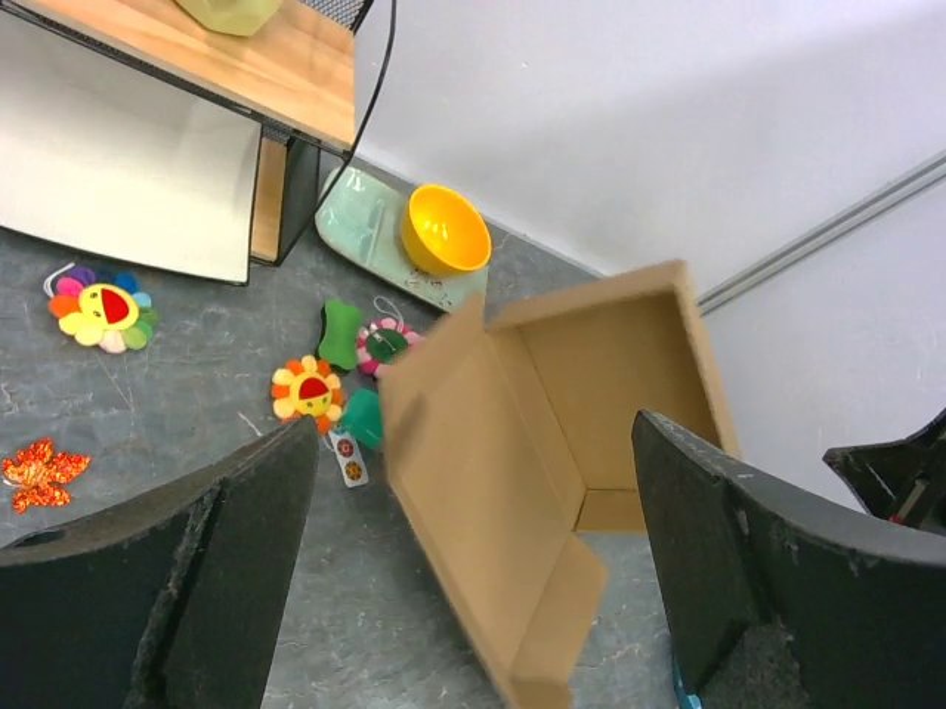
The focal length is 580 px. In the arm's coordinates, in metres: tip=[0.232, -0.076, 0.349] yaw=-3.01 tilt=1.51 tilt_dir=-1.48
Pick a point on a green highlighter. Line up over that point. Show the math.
Green highlighter: pixel (340, 316)
Spot straight below the gripper: (161, 631)
Error right in the picture: about 0.074 m
Error up in the picture: about 0.283 m
Picture right, in the arm's axes = (cos(yaw), sin(yaw)) = (cos(-3.01), sin(-3.01)) = (-0.991, -0.131)
Picture up, in the arm's axes = (-sin(yaw), cos(yaw)) = (0.131, -0.991)
Move = error right * picture right + error up * picture up = 0.074 * (-0.991, -0.131) + 0.283 * (0.131, -0.991) = (-0.036, -0.290) m
Goal = tip + move = (0.232, -0.076) + (-0.036, -0.290) = (0.196, -0.366) m
Distance to move = sqrt((-0.036)^2 + (-0.290)^2) = 0.292 m
Lined up before the move (within 0.02 m)? 0.292 >= 0.02, so no
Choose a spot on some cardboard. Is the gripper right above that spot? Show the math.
Cardboard: pixel (510, 414)
Spot straight below the gripper: (161, 631)
Error right in the picture: about 0.230 m
Error up in the picture: about 0.201 m
Picture right, in the arm's axes = (cos(yaw), sin(yaw)) = (cos(-3.01), sin(-3.01)) = (-0.991, -0.131)
Picture up, in the arm's axes = (-sin(yaw), cos(yaw)) = (0.131, -0.991)
Move = error right * picture right + error up * picture up = 0.230 * (-0.991, -0.131) + 0.201 * (0.131, -0.991) = (-0.202, -0.229) m
Goal = tip + move = (0.232, -0.076) + (-0.202, -0.229) = (0.030, -0.305) m
Distance to move = sqrt((-0.202)^2 + (-0.229)^2) = 0.305 m
Lined up (within 0.02 m)? 0.305 >= 0.02, so no
